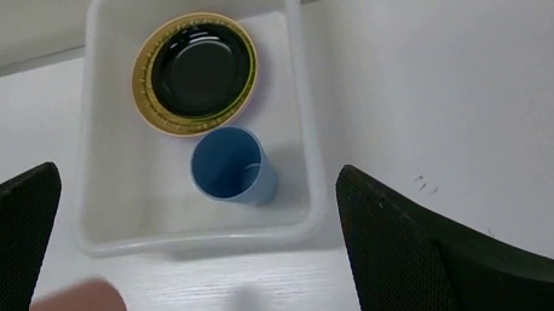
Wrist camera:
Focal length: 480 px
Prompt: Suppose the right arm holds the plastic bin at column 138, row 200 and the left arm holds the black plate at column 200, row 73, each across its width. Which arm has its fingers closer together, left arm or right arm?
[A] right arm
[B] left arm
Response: B

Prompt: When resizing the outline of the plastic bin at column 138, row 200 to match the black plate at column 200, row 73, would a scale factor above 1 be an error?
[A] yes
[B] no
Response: A

